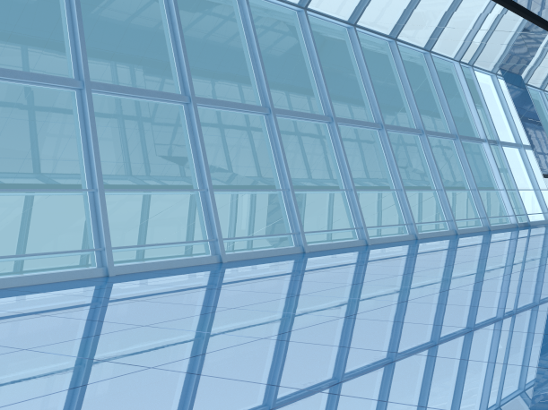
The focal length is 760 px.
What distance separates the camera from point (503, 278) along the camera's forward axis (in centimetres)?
834

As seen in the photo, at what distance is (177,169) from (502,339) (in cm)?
4383

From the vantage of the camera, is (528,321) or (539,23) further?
(539,23)

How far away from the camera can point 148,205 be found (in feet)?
162

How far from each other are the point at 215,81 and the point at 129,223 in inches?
407

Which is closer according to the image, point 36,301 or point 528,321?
point 528,321

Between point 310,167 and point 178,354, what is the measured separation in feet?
121

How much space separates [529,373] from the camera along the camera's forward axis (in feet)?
13.3

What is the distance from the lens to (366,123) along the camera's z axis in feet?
51.7

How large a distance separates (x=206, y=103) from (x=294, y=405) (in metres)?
8.51

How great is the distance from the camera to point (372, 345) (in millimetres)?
4895

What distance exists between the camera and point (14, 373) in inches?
171

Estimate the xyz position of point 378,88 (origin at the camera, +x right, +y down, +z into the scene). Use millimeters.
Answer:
(5462, -5910, 40266)

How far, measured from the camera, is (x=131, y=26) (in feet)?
168

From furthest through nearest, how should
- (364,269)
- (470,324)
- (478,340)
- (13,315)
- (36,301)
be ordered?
1. (364,269)
2. (36,301)
3. (13,315)
4. (470,324)
5. (478,340)

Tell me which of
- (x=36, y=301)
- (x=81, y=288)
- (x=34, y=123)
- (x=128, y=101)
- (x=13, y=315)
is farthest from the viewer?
(x=34, y=123)

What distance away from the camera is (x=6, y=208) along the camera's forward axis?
5486 centimetres

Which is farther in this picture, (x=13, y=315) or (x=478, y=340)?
(x=13, y=315)

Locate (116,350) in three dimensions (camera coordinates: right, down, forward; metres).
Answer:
(-0.90, 0.77, 4.91)

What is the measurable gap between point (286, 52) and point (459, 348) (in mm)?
40290

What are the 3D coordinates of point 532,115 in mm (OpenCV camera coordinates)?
(7493, -2448, 22188)

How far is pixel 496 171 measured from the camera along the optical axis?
2103 cm

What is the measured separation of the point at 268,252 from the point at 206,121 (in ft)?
116
